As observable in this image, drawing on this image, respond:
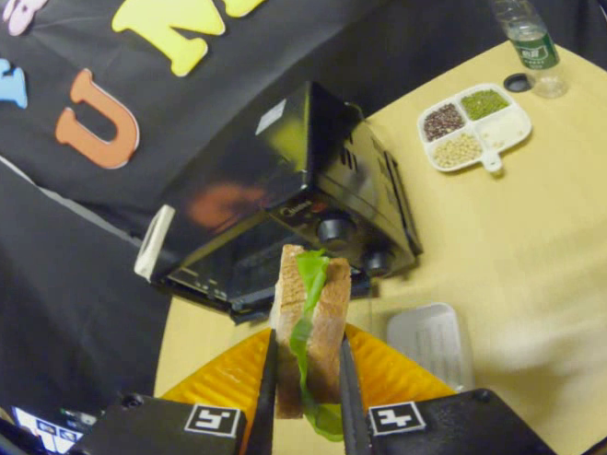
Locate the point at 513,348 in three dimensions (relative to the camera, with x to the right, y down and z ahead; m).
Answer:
(0.191, 0.129, 0.197)

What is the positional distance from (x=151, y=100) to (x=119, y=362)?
3.486 feet

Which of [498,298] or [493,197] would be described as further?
[493,197]

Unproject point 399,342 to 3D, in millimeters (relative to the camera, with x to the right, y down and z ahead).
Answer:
(99, 136, 276)

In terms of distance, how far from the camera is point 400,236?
0.948ft

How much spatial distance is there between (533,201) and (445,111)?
0.680 feet

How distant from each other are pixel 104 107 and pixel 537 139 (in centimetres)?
90.2

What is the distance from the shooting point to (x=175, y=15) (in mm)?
420

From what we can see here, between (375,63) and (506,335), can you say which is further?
(375,63)

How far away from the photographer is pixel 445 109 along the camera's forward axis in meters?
0.37

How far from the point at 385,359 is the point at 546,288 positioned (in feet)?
0.69

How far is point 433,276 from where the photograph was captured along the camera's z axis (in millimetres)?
302

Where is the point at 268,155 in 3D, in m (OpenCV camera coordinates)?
(-0.036, -0.083, 0.292)

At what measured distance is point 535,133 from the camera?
0.868 feet

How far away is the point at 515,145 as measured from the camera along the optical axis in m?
0.28

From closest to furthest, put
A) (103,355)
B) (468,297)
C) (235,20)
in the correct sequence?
(468,297), (235,20), (103,355)

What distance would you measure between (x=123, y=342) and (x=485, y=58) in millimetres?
1417

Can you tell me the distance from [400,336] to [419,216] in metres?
0.17

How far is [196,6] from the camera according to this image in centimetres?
41.1

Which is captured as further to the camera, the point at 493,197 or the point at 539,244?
the point at 493,197

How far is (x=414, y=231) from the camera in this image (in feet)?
1.10

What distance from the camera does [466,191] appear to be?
31.7cm

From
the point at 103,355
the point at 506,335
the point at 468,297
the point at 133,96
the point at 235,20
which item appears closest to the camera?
the point at 506,335
